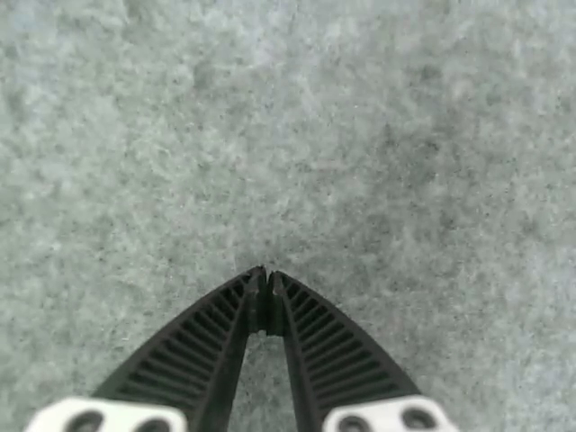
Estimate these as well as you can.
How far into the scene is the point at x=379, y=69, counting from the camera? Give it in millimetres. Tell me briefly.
In this image, the depth of the point at x=379, y=69 is roughly 148 mm.
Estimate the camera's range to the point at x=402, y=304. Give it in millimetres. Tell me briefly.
From the lens, the point at x=402, y=304 is about 145 mm away.
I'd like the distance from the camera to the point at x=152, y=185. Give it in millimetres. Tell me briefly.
The depth of the point at x=152, y=185 is 132 mm.
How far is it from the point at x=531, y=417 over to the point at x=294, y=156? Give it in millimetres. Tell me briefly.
The distance from the point at x=531, y=417 to the point at x=294, y=156 is 131 mm.
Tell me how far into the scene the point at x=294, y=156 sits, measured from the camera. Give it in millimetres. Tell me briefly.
Measured from the camera, the point at x=294, y=156 is 141 mm away.
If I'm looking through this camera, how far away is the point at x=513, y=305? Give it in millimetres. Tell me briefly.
The point at x=513, y=305 appears at a camera distance of 153 mm.
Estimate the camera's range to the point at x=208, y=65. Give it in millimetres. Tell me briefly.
The point at x=208, y=65 is at a depth of 137 mm.
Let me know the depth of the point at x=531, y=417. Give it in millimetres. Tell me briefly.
Seen from the camera, the point at x=531, y=417 lies at a depth of 151 mm.
